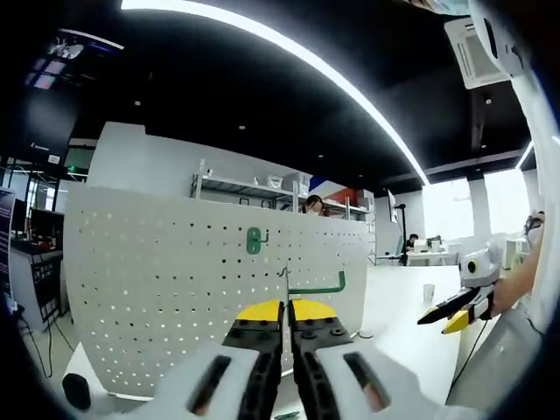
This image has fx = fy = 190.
Q: I'd like the distance from the camera to the spot at pixel (419,333). (Unit: metres)
A: 0.37m.
Q: What is the depth value of the spot at pixel (420,106), in metres?
A: 1.87m.
Q: Which is more close to camera, the pegboard @ (175,280) or the spot at pixel (227,269)?
A: The pegboard @ (175,280).
Q: Any idea how far the spot at pixel (419,333) is from the pegboard @ (175,280), in metres?
A: 0.67m.
Q: Of the spot at pixel (206,192) and the spot at pixel (379,162), which has the smaller depth?
A: The spot at pixel (206,192).
Q: What's the camera depth reading for the spot at pixel (381,220), in metres?
A: 4.89m.
Q: Give the depth of the spot at pixel (258,162) relative to the camera. (Unit: metres)
A: 3.29m.
Q: What is the direct line distance between the spot at pixel (227,269) and the spot at pixel (379,162), in metres?
A: 4.24m.
